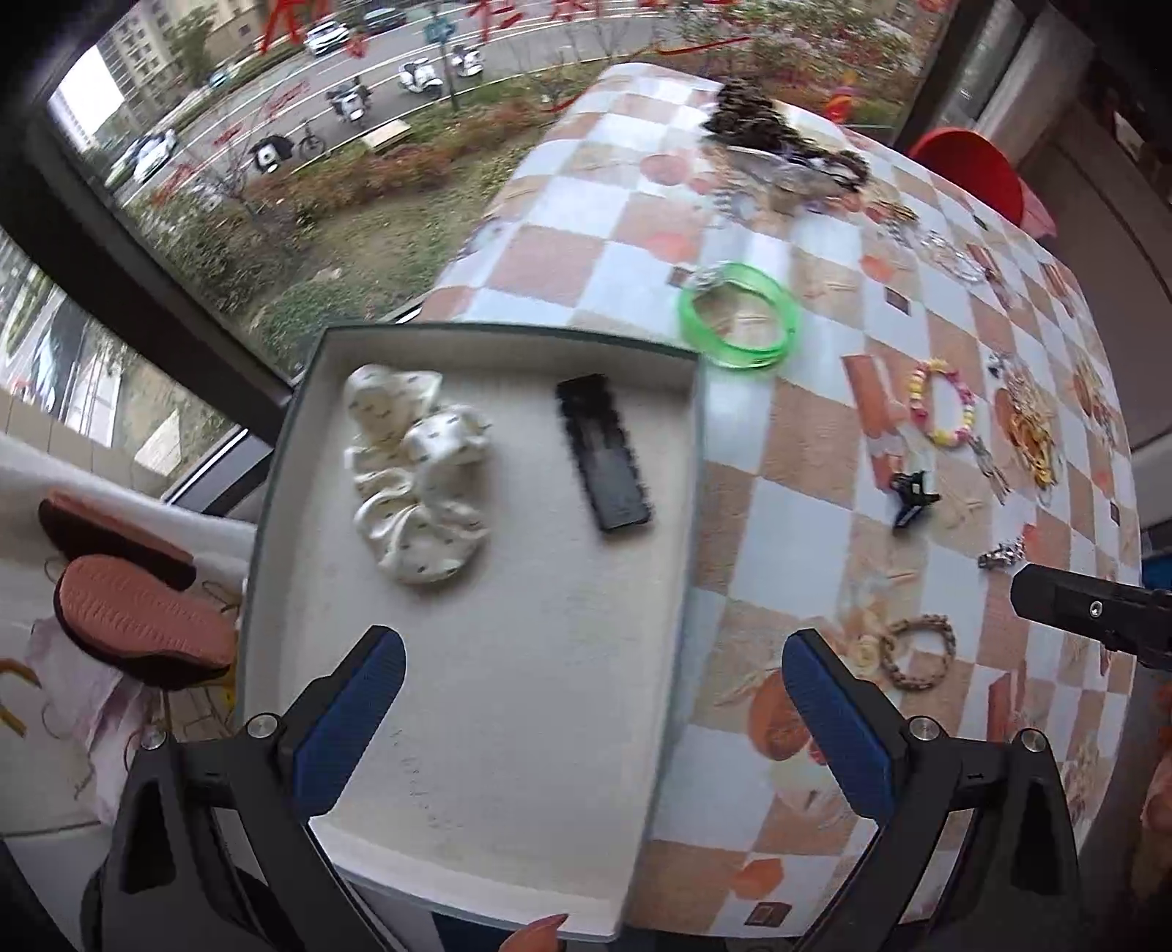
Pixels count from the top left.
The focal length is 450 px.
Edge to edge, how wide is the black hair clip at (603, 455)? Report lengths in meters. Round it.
0.03
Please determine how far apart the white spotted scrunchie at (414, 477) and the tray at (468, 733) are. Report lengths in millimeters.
126
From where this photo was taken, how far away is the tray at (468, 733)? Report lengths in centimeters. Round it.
20
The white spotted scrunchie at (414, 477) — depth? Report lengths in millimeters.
194
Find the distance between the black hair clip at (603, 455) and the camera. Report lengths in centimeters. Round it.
22
